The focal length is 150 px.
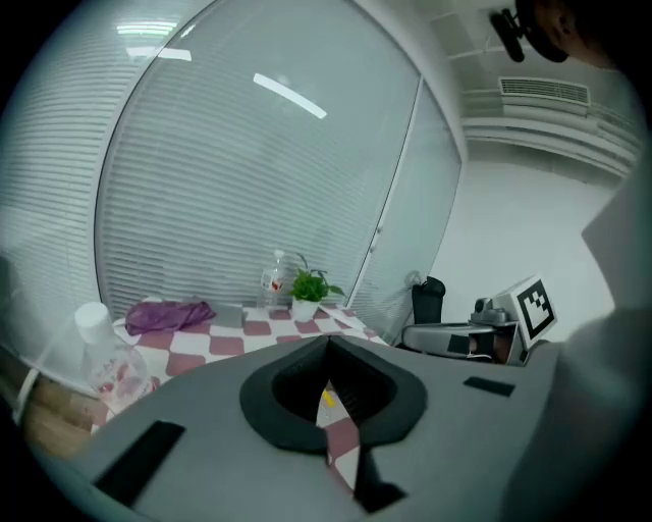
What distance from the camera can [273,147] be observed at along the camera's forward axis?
42.2 centimetres

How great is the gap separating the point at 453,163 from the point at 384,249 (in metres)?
1.403

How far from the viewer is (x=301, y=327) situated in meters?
0.505

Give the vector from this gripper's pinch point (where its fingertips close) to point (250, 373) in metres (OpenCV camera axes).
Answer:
(-0.041, -0.005, -0.057)

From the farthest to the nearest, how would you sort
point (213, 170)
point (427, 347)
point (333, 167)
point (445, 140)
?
1. point (445, 140)
2. point (333, 167)
3. point (213, 170)
4. point (427, 347)

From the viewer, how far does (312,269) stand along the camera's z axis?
664mm

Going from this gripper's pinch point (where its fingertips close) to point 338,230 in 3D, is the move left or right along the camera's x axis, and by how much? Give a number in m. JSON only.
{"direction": "right", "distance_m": 0.044}

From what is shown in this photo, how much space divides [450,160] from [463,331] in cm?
183.7

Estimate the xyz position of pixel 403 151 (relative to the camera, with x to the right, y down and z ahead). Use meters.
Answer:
(0.434, -0.615, 0.709)

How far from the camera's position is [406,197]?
34.36 inches

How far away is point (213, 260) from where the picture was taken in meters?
0.439

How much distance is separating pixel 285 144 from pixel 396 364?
605mm

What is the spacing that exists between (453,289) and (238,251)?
1.855m

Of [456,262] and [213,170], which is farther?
[456,262]

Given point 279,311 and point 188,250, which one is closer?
point 188,250

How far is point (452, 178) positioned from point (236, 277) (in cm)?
203.9

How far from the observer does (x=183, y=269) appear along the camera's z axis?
38.8 cm

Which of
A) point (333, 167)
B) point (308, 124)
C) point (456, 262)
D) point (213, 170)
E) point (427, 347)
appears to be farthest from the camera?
point (456, 262)

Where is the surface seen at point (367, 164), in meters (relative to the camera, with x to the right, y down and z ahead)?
(0.187, -0.445, 0.637)

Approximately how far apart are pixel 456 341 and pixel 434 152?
1427mm

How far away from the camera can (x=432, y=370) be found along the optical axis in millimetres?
49

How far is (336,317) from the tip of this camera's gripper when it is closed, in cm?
57.1

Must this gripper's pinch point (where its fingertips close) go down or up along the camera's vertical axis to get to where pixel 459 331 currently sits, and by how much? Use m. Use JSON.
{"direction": "down", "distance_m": 0.023}

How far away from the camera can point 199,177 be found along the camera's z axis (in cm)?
34.1

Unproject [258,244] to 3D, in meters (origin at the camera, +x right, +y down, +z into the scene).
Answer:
(-0.241, -0.055, 0.509)

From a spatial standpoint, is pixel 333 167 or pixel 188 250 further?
pixel 333 167

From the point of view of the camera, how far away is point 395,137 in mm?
670
